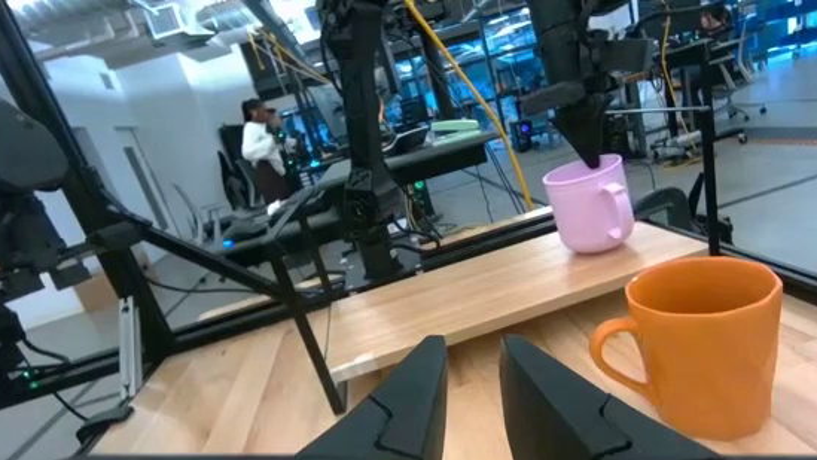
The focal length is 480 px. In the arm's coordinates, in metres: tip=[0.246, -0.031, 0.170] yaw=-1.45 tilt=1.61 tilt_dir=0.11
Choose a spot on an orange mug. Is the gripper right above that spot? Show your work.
Orange mug: pixel (698, 346)
Spot straight below the gripper: below the picture
Offset right in the picture ≈ 0.122 m
Offset up in the picture ≈ 0.157 m
Picture right, in the arm's axes = (cos(yaw), sin(yaw)) = (cos(-1.45), sin(-1.45)) = (0.121, -0.993)
Picture up, in the arm's axes = (-sin(yaw), cos(yaw)) = (0.993, 0.121)
Move = offset right × picture right + offset up × picture up = 0.122 × (0.121, -0.993) + 0.157 × (0.993, 0.121) = (0.171, -0.102) m
Target = tip + move = (0.246, -0.031) + (0.171, -0.102) = (0.417, -0.133) m
Length of the move = √(0.171² + (-0.102)²) = 0.199 m
Lined up (within 0.02 m)? 0.199 ≥ 0.02, so no
